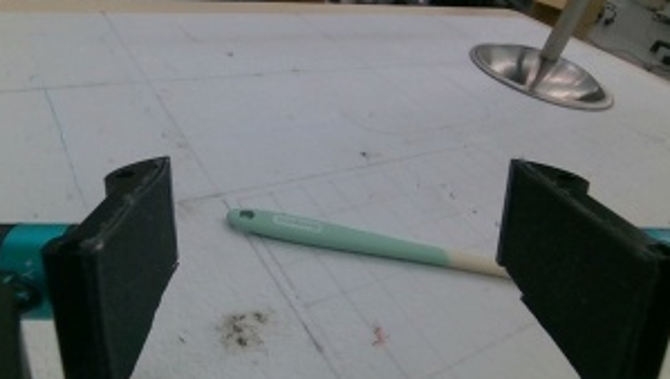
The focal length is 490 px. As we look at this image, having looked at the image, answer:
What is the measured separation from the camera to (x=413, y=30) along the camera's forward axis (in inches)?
21.95

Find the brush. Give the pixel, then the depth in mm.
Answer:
(355, 241), 242 mm

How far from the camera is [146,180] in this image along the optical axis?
0.087m

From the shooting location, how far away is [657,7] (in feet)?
14.503

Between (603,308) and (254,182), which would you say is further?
(254,182)

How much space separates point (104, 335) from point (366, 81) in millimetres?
365

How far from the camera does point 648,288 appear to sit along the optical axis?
0.224 ft

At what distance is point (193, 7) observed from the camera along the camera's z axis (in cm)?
45.7

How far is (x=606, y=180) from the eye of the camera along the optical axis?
1.209 feet

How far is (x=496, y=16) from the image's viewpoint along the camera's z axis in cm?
69.8

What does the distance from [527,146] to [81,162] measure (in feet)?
1.022

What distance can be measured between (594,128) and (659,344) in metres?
0.419

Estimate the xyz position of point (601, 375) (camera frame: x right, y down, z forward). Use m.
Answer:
(0.039, 0.028, 0.077)

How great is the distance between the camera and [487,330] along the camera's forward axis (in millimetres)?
223

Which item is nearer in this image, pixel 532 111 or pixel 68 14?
pixel 68 14

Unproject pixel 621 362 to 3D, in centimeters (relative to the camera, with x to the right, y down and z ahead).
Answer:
(4.0, 2.4, 7.3)

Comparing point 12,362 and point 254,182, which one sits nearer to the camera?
point 12,362

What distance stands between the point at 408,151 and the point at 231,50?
0.175 metres
